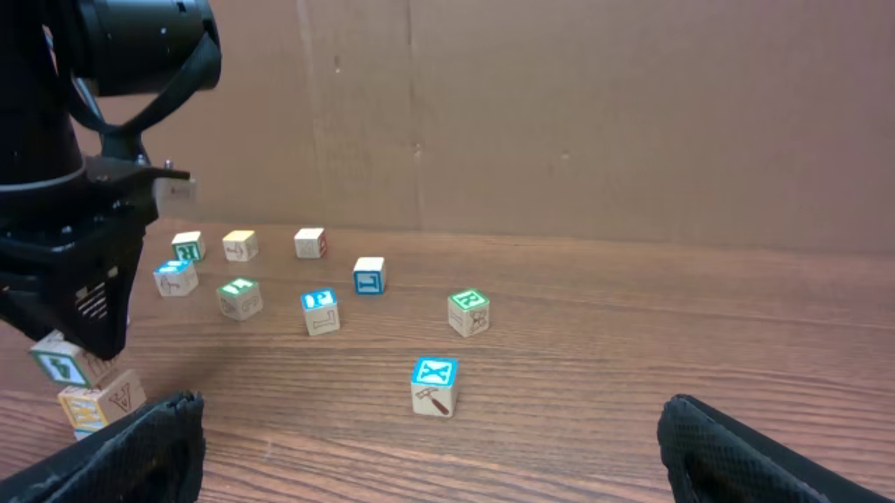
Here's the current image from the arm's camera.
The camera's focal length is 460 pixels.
[request] Suppose the image were accidentally flipped left-to-right. On which side of centre would the cream cube at (241, 301) then be, right or left?
A) left B) right
[reply] B) right
[request] Right or left: which direction should I push the cream cube at (241, 301) to widen its gap from the photo's centre line?
A) left B) right
[reply] A) left
